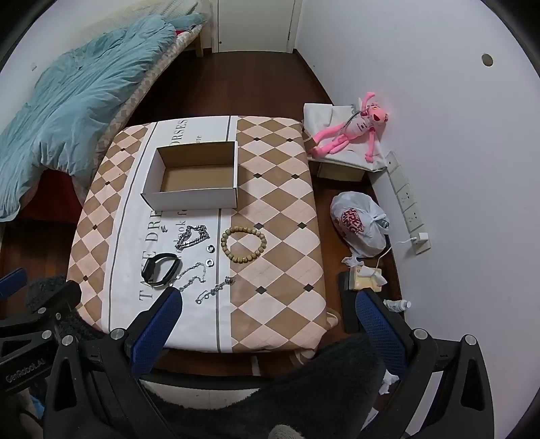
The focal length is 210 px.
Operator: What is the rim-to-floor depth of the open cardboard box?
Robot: Approx. 7 cm
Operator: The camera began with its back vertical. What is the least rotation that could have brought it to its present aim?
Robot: Approx. 63 deg
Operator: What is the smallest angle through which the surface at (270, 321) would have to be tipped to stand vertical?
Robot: Approx. 90 deg
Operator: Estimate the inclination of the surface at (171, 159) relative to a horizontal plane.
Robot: Approx. 87 deg
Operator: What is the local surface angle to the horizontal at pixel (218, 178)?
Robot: Approx. 1 deg
